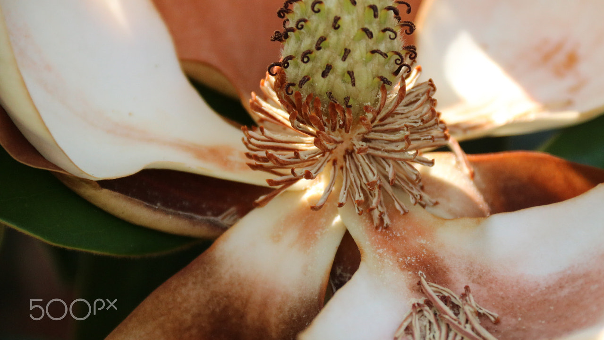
> So how far away from us is the cream petal located at (543, 273) in this picture in cm? Answer in JSON.
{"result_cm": 17.6}
> What is the Euclidean distance between the flower center located at (346, 91) and the cream petal located at (543, 273) in cm? Answer in JSON.
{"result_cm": 4.9}
> If I drew a straight line from the green pistil cone located at (342, 30) to pixel (208, 295), how long would it be in cm? Answer in JSON.
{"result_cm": 5.3}
> i need the depth for the flower center located at (346, 91)
In cm, please. Answer in JSON.
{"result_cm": 18.8}
> Checking: how far is pixel (34, 20) from my camera right now in cm? Answer in JSON.
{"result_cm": 18.8}
> What's the length of the vector from pixel (489, 198) to the petal with brown edge located at (172, 201) in cm? Answer in JSON.
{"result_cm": 6.2}
> From where this photo was taken, how far away is the green pistil cone in cm? Answer in JSON.
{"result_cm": 18.3}
